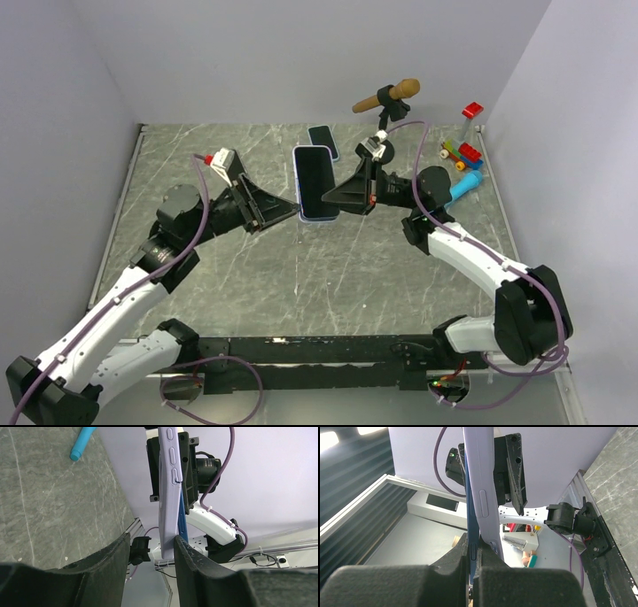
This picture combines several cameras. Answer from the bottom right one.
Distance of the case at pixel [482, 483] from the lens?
~8.9 centimeters
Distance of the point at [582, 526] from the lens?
~49.1 centimeters
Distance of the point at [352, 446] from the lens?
~192.5 centimeters
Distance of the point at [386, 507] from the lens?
~288.3 centimeters
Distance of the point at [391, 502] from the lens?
~301.7 centimeters
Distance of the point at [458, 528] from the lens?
~359.6 centimeters
